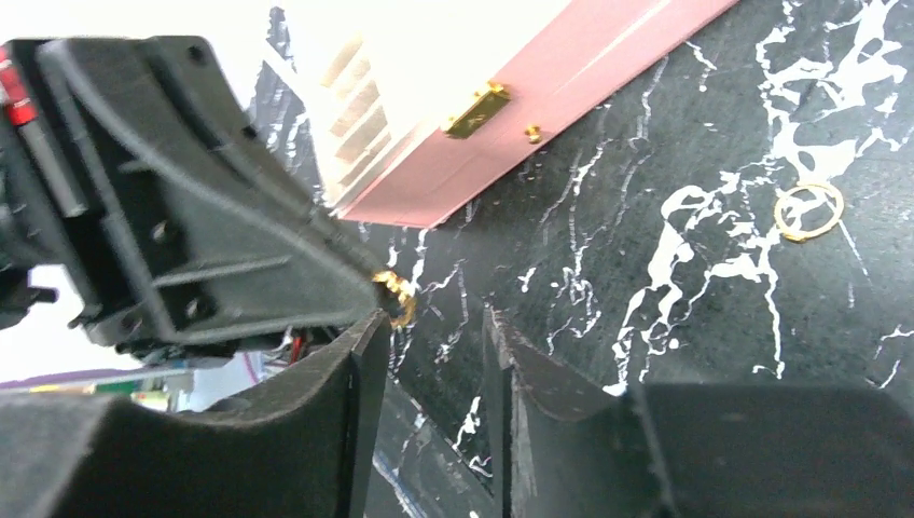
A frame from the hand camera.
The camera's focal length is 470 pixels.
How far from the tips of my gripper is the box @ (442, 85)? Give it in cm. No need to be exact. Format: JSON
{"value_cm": 13}
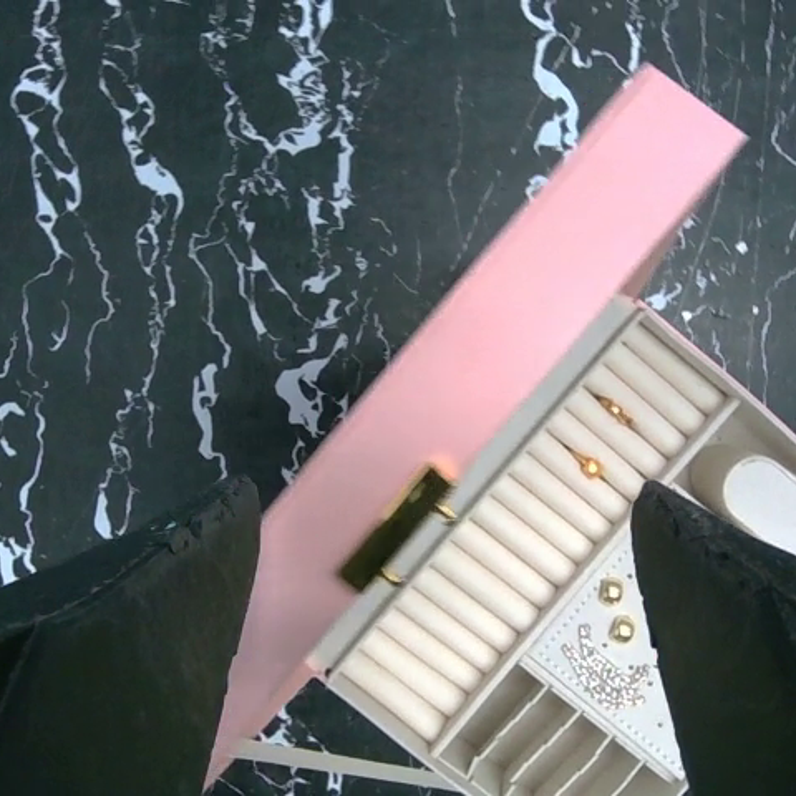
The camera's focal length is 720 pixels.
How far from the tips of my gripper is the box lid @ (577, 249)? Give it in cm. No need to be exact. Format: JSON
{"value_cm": 6}
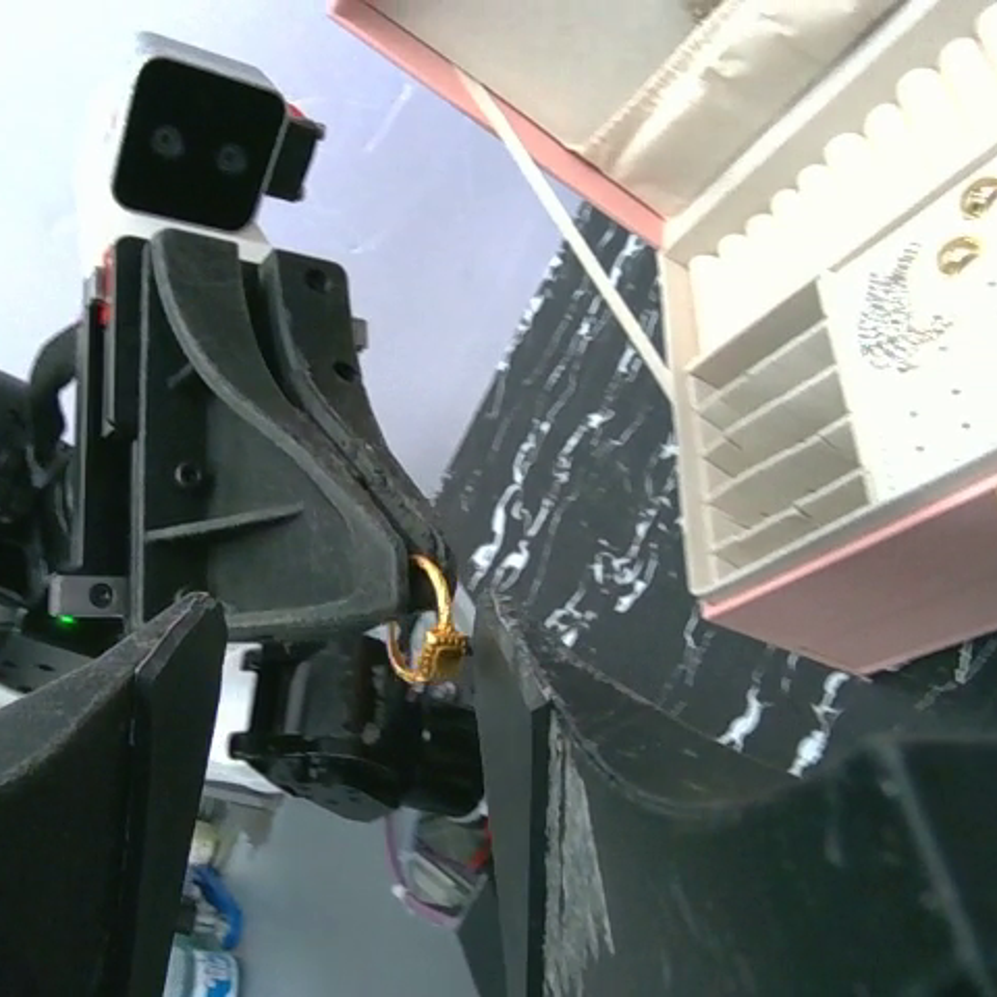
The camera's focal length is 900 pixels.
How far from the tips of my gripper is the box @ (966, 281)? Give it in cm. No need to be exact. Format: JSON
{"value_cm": 21}
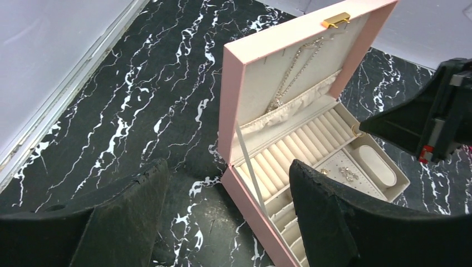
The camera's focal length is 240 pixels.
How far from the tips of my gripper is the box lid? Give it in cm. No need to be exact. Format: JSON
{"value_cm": 9}
